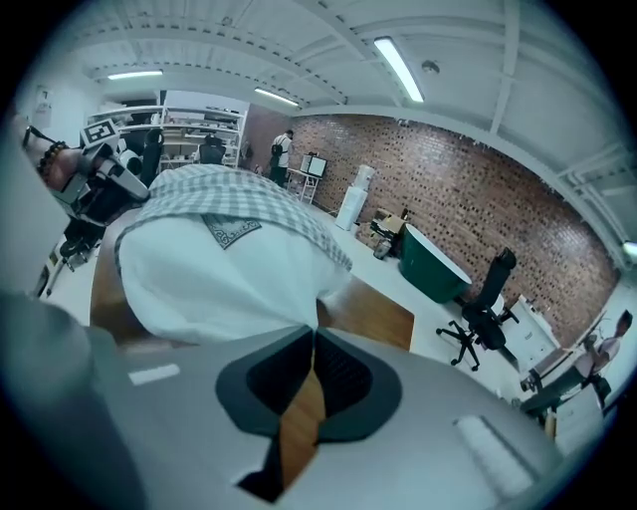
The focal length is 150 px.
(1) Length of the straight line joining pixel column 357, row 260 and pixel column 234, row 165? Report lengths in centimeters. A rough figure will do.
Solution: 405 centimeters
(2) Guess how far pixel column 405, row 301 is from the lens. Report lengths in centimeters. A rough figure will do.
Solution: 166 centimeters
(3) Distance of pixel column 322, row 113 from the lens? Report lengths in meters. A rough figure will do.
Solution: 3.24 meters
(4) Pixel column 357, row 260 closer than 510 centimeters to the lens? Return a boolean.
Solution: True
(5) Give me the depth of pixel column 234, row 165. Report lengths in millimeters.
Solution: 3504 millimeters
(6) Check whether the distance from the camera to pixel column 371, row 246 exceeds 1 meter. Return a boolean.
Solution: True
